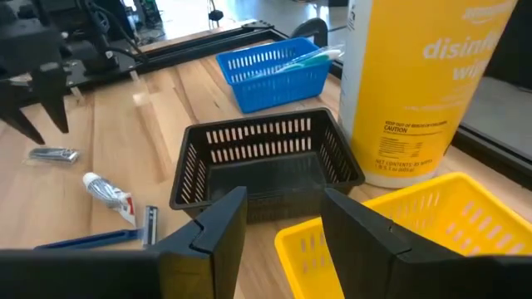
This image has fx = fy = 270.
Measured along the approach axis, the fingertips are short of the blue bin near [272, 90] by 29cm.
